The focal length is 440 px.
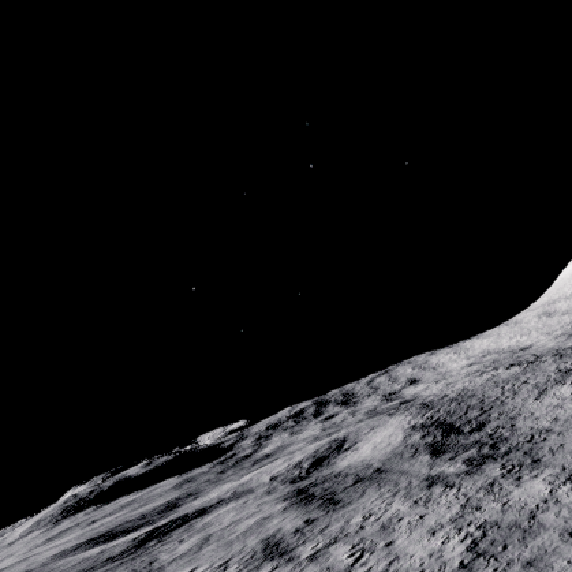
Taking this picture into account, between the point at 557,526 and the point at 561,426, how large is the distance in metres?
20.5

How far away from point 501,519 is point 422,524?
4585 mm

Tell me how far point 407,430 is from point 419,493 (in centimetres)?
2878

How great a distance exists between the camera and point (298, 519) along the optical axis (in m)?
31.2

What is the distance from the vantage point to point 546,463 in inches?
867

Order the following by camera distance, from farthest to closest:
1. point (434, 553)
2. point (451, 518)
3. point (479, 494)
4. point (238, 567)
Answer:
point (238, 567) → point (479, 494) → point (451, 518) → point (434, 553)

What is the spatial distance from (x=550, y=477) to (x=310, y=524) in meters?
16.2

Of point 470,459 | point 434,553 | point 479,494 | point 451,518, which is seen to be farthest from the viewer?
point 470,459

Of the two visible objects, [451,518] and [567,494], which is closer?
[567,494]

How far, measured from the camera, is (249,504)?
46.2m

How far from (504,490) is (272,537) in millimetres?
16815

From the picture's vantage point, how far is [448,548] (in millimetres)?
15303

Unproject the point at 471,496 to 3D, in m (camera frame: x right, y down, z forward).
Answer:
(9.93, 11.37, 21.14)

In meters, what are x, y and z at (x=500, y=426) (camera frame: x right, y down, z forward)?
(20.60, 13.75, 38.55)

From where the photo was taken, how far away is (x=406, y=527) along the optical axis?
2017 centimetres

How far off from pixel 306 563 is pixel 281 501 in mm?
20817

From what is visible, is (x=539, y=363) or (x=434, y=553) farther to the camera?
(x=539, y=363)

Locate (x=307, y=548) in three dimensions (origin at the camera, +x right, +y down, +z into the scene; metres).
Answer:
(1.29, 15.28, 23.34)

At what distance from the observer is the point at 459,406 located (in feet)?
180

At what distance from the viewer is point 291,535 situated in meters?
27.5

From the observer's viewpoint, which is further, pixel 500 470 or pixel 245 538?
pixel 245 538

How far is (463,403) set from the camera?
5563 cm

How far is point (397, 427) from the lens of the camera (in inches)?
2276
